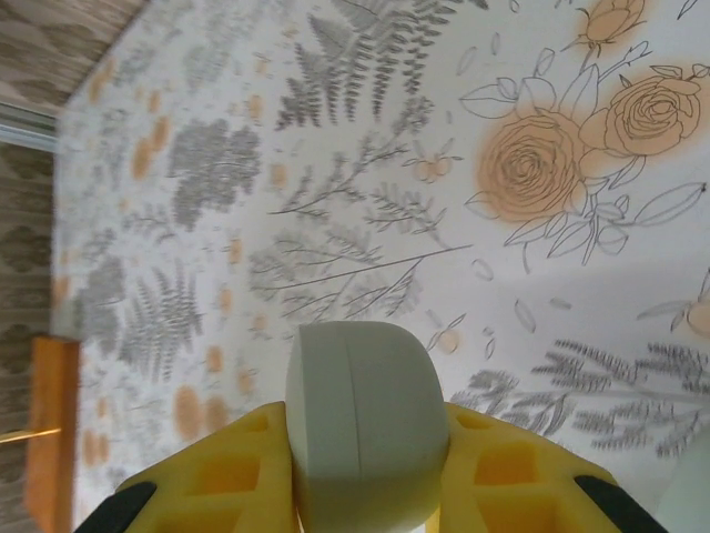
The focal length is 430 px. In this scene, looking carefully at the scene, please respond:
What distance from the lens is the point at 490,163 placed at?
6.99 inches

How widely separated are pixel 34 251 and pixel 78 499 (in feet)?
1.195

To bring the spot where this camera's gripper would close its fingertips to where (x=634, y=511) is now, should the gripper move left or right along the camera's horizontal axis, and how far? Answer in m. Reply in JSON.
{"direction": "right", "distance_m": 0.035}

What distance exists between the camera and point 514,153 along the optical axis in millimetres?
171

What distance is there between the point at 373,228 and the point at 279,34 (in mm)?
155

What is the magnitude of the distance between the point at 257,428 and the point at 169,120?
0.363m

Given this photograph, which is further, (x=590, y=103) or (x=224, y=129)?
(x=224, y=129)

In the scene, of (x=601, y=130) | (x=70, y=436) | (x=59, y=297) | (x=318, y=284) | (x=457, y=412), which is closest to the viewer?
(x=457, y=412)

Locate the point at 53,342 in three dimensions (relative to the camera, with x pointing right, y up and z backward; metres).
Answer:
(-0.353, -0.089, -0.497)

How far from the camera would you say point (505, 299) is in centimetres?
17.0

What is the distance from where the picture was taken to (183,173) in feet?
1.148

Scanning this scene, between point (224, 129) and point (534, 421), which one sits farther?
point (224, 129)

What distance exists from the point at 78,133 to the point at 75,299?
209mm

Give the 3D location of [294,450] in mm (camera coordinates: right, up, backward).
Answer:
(-11, -31, -73)

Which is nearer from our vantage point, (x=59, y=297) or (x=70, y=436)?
(x=70, y=436)

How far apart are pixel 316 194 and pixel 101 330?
0.336 metres

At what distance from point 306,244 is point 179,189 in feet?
0.542

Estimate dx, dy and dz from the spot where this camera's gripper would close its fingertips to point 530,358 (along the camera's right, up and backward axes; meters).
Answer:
(0.064, 0.001, -0.069)

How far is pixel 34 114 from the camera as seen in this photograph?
2.052ft

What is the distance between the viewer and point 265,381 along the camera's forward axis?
265 mm

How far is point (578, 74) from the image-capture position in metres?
0.157

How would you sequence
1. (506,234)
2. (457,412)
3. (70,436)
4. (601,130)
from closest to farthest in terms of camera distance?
(457,412) → (601,130) → (506,234) → (70,436)

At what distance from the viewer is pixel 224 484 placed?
2.54 inches

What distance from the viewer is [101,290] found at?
1.496 feet

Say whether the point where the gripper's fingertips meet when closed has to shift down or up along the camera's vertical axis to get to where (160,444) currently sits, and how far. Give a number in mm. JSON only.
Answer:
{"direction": "down", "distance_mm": 110}

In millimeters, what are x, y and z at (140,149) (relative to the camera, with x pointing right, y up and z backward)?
(-208, 111, -410)

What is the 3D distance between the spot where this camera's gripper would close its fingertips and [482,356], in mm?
96
